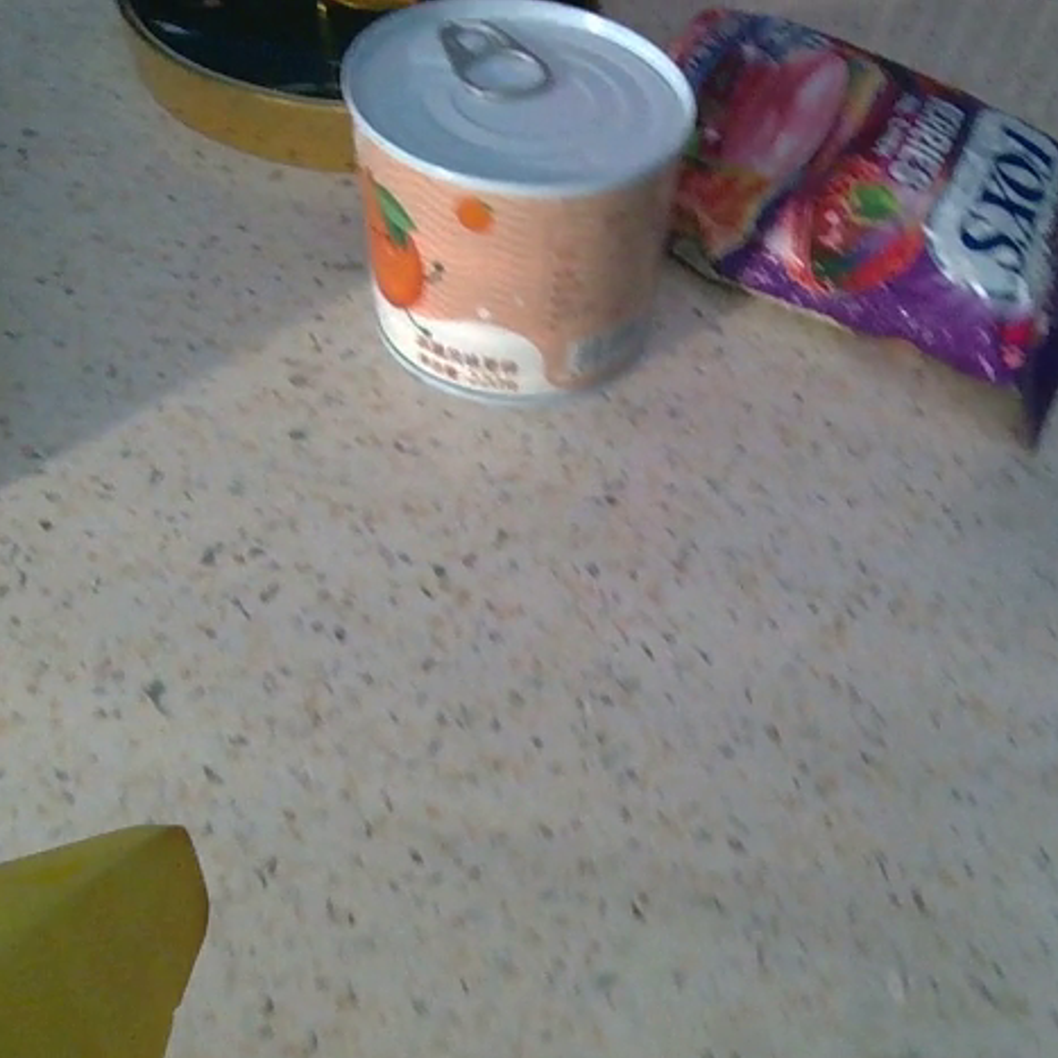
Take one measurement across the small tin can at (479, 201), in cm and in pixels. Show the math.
Actual size ~ 6.8 cm
Edge pixels: (367, 218), (674, 172)
Apparent size = sqrt((674 - 367)**2 + (218 - 172)**2) = 310 px
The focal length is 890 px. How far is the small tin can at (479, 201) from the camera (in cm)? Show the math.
Distance from the camera = focal length * actual size / apparent size = 890 * 6.8 / 310 = 19.5 cm
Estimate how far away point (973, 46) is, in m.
0.37
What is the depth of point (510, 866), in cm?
15.8
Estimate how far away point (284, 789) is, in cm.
16.0
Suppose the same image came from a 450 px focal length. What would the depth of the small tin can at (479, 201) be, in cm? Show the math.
Distance from the camera = focal length * actual size / apparent size = 450 * 6.8 / 310 = 9.9 cm
